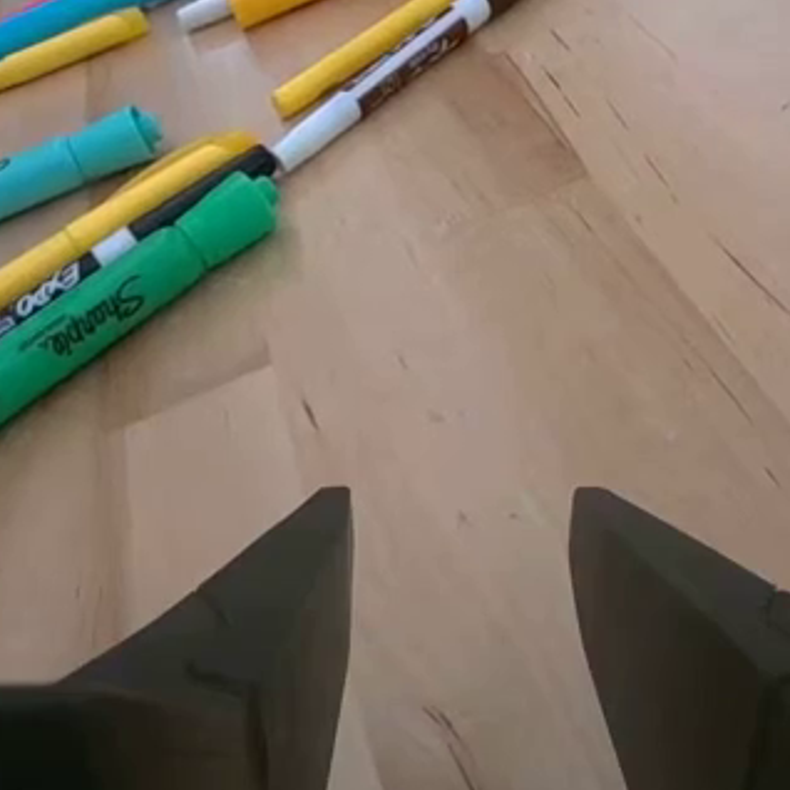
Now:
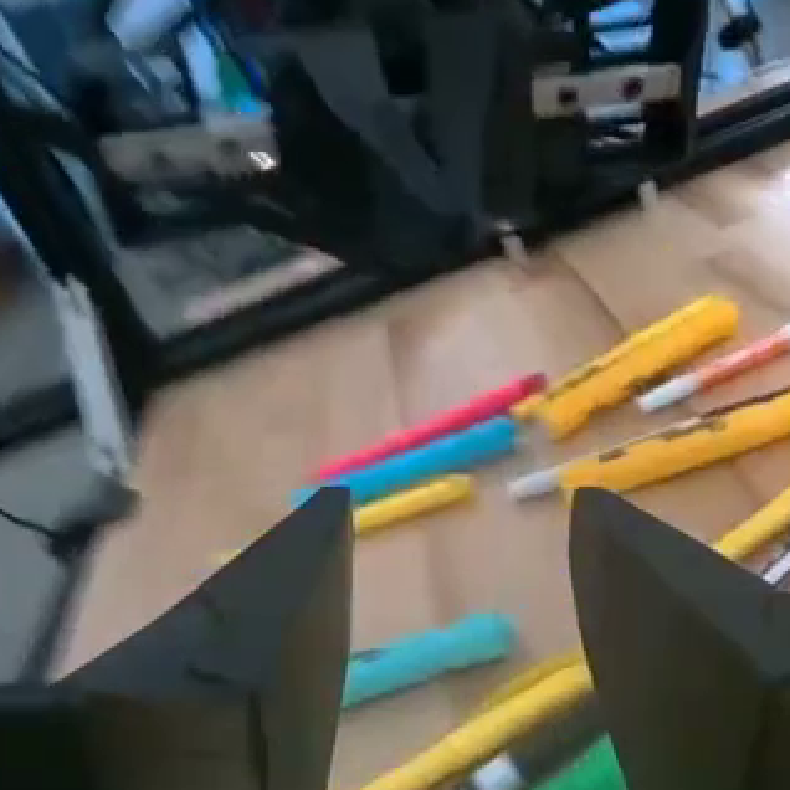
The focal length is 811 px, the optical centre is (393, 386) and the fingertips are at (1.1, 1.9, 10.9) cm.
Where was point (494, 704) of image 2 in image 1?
[128, 188]
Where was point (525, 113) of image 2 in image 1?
out of view
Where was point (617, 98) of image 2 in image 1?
out of view
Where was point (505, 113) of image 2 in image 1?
out of view
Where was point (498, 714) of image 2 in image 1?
[128, 194]
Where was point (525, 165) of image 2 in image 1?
out of view
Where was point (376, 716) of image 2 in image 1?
[12, 232]
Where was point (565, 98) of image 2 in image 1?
out of view
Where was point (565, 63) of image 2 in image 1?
out of view
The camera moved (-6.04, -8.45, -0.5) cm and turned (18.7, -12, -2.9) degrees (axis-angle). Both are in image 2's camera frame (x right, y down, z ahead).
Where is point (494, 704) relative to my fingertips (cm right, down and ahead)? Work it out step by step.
In image 1: (128, 188)
Lens distortion: small
Corrected for the turn = (128, 188) rotated by (-18.7, 12, 2.9) degrees = (315, 452)
Shift in y = 452 - 704 = -252 px
Pixels from centre = 452 - 386 = 66 px
Depth = (focal length × move down - pixels from centre × move ahead) / shift = (811 × (-8.45) - 66 × (-0.5)) / (-252) = (-6852.95 - (-33)) / (-252) = -6819.95 / (-252) = 27.1 cm
Right of the camera = (x - centre x) × depth / focal length = (494 - 393) × 27.1 / 811 = 3.4 cm
Down from the camera = (y - centre y) × depth / focal length = (704 - 386) × 27.1 / 811 = 10.6 cm
Offset = (right, down, depth) - fingertips = (3.4, 10.6, 27.1) - (1.1, 1.9, 10.9) = (2.3, 8.7, 16.2) cm
Between the fingers? no
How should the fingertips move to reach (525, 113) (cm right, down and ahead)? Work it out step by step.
In image 1: out of view, so can't triangulate
Estimated depth ≈ 23.1 cm
Right of the camera = (x - centre x) × depth / focal length = (525 - 393) × 23.1 / 811 = 3.8 cm
Down from the camera = (y - centre y) × depth / focal length = (113 - 386) × 23.1 / 811 = -7.8 cm
Offset = (right, down, depth) - fingertips = (3.8, -7.8, 23.1) - (1.1, 1.9, 10.9) = (2.7, -9.7, 12.2) cm
Between the fingers? no
